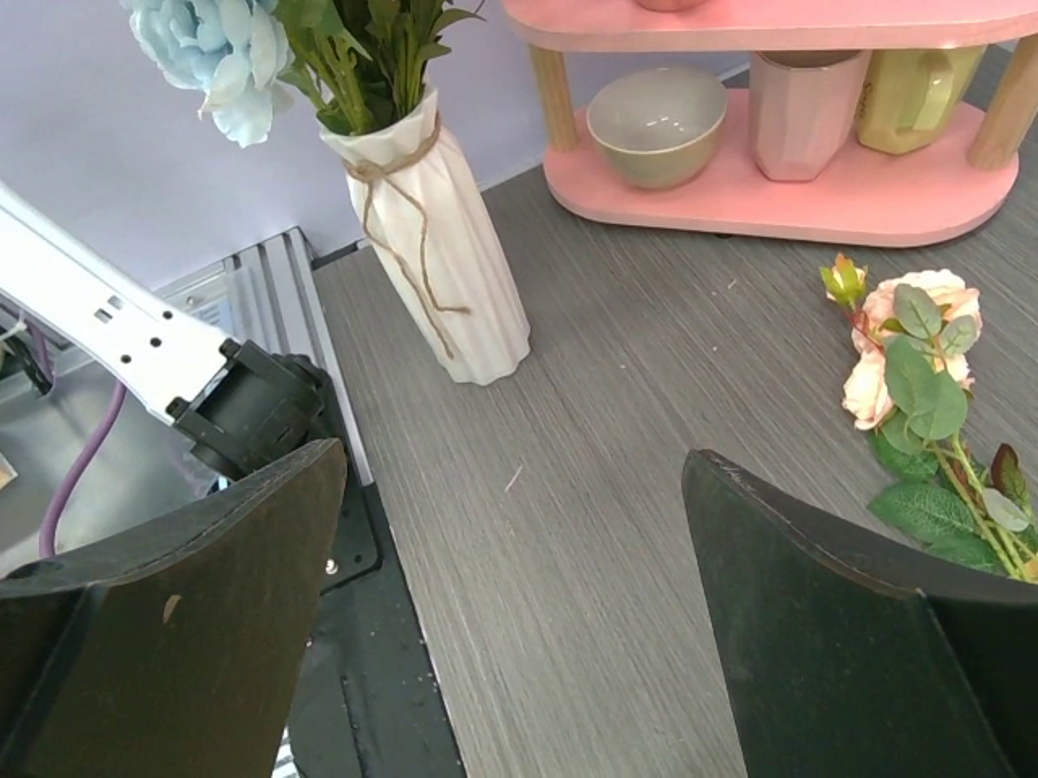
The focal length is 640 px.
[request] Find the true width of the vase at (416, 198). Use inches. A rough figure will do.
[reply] 3 inches.
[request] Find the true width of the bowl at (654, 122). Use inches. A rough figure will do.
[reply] 4 inches.
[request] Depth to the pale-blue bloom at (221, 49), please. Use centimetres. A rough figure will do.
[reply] 23 centimetres.
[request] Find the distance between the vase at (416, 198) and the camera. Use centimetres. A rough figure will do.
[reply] 36 centimetres.
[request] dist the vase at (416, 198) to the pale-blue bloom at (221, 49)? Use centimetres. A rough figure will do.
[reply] 14 centimetres.
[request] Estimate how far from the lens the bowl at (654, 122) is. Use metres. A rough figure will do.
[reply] 0.56 metres.
